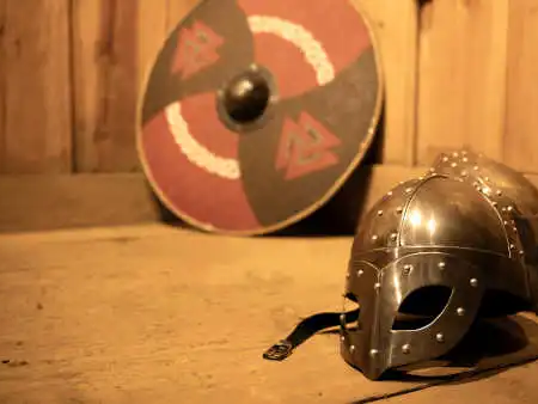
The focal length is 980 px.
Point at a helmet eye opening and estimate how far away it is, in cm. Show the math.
Position in the image: (422, 307)
Edge pixels: (392, 329), (450, 287)
Apparent span = sqrt((450 - 392)**2 + (329 - 287)**2) = 72 px
Physical span ~ 7.5 cm
Depth = focal length * physical span / apparent span = 980 * 7.5 / 72 = 102.1 cm
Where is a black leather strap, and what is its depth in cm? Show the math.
Position in the image: (306, 332)
Edge pixels: (263, 356), (356, 308)
Apparent span = sqrt((356 - 263)**2 + (356 - 308)**2) = 105 px
Physical span ~ 11.0 cm
Depth = focal length * physical span / apparent span = 980 * 11.0 / 105 = 102.7 cm
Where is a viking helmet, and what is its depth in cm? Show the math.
Position in the image: (444, 262)
Edge pixels: (341, 350), (532, 185)
Apparent span = sqrt((532 - 341)**2 + (350 - 185)**2) = 252 px
Physical span ~ 24.3 cm
Depth = focal length * physical span / apparent span = 980 * 24.3 / 252 = 94.5 cm
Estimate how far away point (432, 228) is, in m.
0.94
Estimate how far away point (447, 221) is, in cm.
93.9
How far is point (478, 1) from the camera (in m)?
1.41
